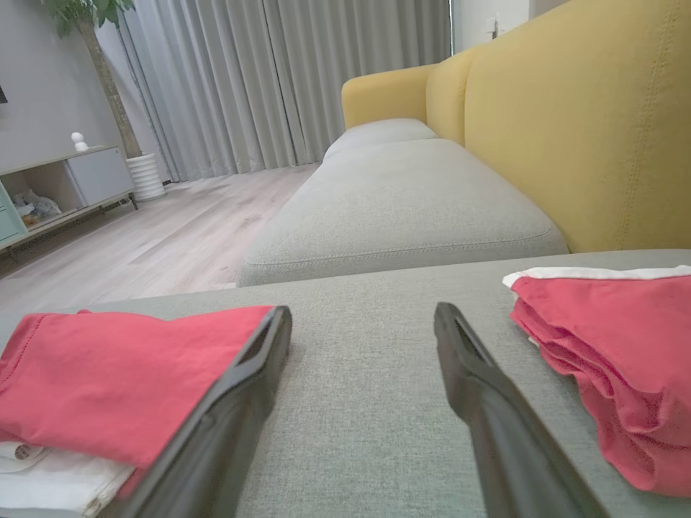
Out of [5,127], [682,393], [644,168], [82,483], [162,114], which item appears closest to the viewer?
[682,393]

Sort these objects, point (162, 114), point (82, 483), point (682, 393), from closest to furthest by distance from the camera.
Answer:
point (682, 393) < point (82, 483) < point (162, 114)

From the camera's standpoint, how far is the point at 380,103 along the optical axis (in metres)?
2.643

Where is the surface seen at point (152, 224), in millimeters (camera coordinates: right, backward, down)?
(-1265, -2387, -226)

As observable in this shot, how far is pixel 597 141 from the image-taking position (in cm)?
49.9

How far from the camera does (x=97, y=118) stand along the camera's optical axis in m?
2.994

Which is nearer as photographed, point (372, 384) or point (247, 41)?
point (372, 384)

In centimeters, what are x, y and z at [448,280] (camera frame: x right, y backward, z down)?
(10.5, -36.0, 2.2)

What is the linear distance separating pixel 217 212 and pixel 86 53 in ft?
6.308

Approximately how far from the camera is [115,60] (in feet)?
10.883

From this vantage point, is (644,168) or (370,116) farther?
(370,116)

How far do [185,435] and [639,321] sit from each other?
24.3 cm

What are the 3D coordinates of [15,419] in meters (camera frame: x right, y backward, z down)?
(-0.200, -0.206, 0.096)

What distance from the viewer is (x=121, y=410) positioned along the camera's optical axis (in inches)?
8.05

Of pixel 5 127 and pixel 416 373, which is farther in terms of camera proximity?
pixel 5 127

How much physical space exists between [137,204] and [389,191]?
2979 millimetres

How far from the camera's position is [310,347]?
0.276 m

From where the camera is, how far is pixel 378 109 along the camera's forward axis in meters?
2.663

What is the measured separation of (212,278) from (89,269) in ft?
2.692

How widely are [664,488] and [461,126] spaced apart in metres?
1.560

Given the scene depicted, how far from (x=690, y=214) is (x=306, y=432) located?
551 millimetres

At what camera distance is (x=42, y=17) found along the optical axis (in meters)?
2.603

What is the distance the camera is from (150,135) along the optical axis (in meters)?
3.638
